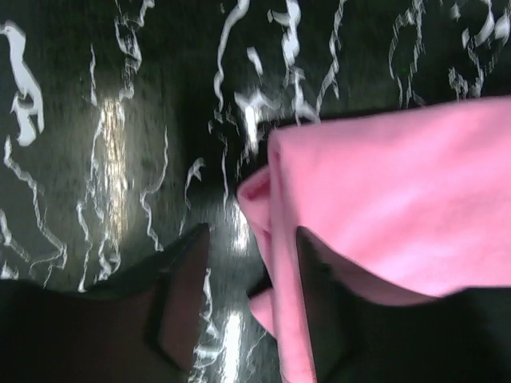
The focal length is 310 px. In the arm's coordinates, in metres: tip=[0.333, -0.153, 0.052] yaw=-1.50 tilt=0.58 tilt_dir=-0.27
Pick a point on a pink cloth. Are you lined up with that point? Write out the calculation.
Pink cloth: at (403, 191)
Going straight down, the gripper lands at: (240, 208)
Gap right in the picture ~ 0.091 m
Gap up in the picture ~ 0.013 m
Picture right, in the arm's axes = (cos(yaw), sin(yaw)) = (cos(-1.50), sin(-1.50)) = (0.071, -0.997)
Picture up, in the arm's axes = (-sin(yaw), cos(yaw)) = (0.997, 0.071)
Move = gap right * picture right + gap up * picture up = 0.091 * (0.071, -0.997) + 0.013 * (0.997, 0.071) = (0.019, -0.090) m
New position = tip + move = (0.333, -0.153) + (0.019, -0.090) = (0.352, -0.243) m
Length of the move = sqrt(0.019**2 + (-0.090)**2) = 0.092 m
Lined up (within 0.02 m)? 0.092 >= 0.02, so no
